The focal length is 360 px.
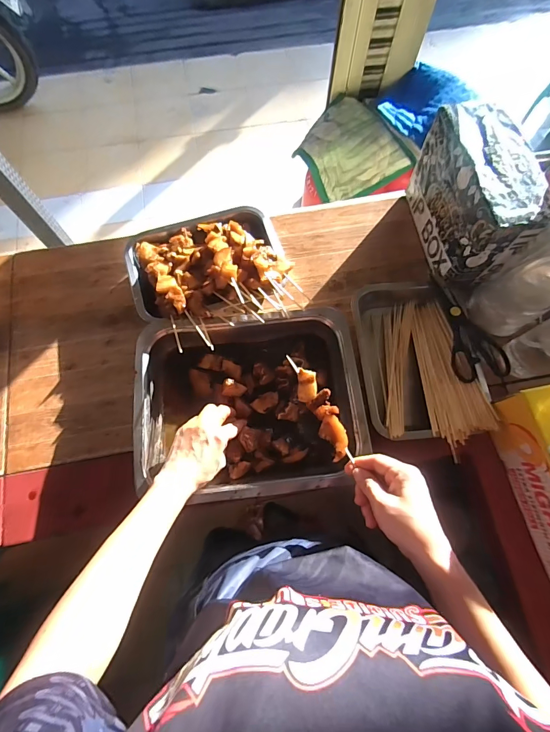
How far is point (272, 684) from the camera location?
20.7cm

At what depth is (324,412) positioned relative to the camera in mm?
454

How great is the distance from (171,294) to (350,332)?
29.1 centimetres

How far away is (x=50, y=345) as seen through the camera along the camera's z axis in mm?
616

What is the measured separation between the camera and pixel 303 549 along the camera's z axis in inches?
17.34

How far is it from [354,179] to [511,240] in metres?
0.893

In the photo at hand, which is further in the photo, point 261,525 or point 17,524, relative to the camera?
point 261,525

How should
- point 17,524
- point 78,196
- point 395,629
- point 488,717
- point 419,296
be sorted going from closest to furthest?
point 488,717, point 395,629, point 17,524, point 419,296, point 78,196

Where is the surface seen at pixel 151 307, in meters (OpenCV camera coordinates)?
(-0.203, -0.096, 0.590)

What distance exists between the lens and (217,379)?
22.99 inches

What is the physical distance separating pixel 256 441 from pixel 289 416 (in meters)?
0.066

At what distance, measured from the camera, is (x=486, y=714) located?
0.197 metres

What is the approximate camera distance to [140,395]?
528 mm

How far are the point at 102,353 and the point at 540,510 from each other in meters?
0.708

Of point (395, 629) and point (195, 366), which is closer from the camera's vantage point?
point (395, 629)

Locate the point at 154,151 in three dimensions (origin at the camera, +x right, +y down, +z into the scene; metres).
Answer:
(-0.717, -1.285, 2.150)

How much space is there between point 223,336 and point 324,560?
378 millimetres

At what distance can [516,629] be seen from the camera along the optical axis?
518 mm

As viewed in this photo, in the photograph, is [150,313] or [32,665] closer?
[32,665]

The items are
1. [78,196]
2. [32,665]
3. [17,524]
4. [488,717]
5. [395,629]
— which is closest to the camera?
[488,717]

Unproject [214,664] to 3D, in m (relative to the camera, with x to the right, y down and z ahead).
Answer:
(-0.038, 0.186, 0.223)

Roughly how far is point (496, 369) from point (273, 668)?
535 mm

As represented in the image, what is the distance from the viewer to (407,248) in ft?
2.414
